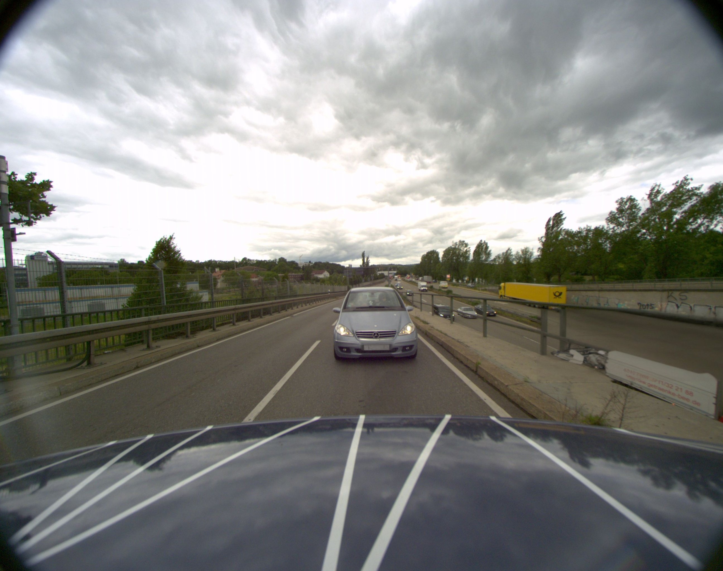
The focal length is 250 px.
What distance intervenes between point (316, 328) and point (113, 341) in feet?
21.1

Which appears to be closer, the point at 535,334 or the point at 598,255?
the point at 535,334

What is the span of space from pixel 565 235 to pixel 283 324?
208 ft

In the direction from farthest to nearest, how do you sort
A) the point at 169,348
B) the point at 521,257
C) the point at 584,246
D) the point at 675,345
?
the point at 521,257 → the point at 584,246 → the point at 675,345 → the point at 169,348

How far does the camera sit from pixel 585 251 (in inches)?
1839

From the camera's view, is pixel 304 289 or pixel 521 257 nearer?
pixel 304 289

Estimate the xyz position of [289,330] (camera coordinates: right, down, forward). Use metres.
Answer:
(-3.00, 1.73, 10.40)

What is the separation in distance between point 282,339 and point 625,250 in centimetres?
7287

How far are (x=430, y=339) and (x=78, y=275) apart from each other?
8.62 meters

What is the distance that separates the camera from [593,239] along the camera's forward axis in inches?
1815

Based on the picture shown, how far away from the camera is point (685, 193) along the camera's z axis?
4068 cm

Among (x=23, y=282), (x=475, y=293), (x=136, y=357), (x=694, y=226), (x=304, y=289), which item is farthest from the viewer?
(x=475, y=293)

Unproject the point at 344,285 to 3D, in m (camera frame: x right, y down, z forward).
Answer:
(-4.08, -0.64, 57.84)

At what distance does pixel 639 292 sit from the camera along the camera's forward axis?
1264 inches

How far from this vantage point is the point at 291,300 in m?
17.4

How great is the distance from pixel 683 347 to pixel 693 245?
48.3 metres

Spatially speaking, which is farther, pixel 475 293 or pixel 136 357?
pixel 475 293

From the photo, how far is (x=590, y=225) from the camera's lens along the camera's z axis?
4993cm

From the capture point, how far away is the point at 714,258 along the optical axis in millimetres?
30681

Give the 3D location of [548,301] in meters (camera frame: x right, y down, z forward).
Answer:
(29.58, 2.07, 40.49)

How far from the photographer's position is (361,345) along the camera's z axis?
493 cm

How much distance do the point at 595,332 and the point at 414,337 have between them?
14189 mm

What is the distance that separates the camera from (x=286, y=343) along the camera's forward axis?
796 centimetres
